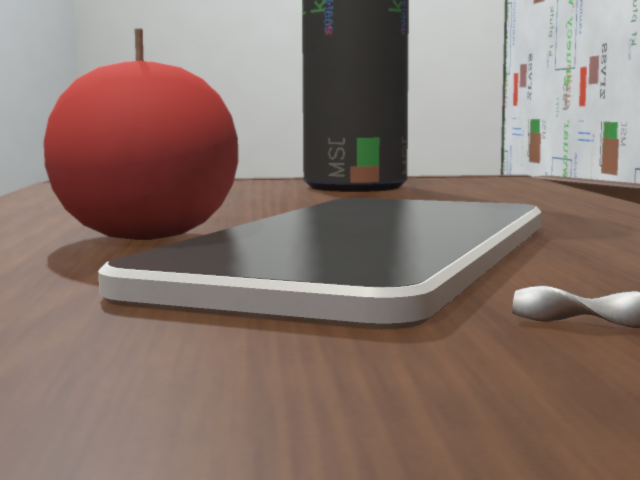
Can you tell how far the phone seen at column 328, row 263 is from the camera? No need to be exact. Use a full sentence.

The depth at the phone seen at column 328, row 263 is 197 mm.

How much distance separates the camera from the point at column 53, row 1? No need to be exact. Use a full sentence.

Along the camera's viewing axis, the point at column 53, row 1 is 3825 mm out.

Please report the distance between the lens and the point at column 164, row 118. No need to be exact. Use a full sentence.

From the viewpoint of this photo, the point at column 164, row 118 is 261 mm away.

Which is at less depth: the point at column 593, row 59 or the point at column 302, row 236? Use a full sentence.

Between the point at column 593, row 59 and the point at column 302, row 236, the one more in the foreground is the point at column 302, row 236.

Depth to the point at column 606, row 354, please. No need to be exact. Use a full sentence.

From the viewpoint of this photo, the point at column 606, row 354 is 154 mm away.

Depth-wise, the point at column 195, row 286 or the point at column 352, row 121: which comes first? Use a full sentence.

Of the point at column 352, row 121 and the point at column 195, row 286, the one nearer the lens is the point at column 195, row 286.

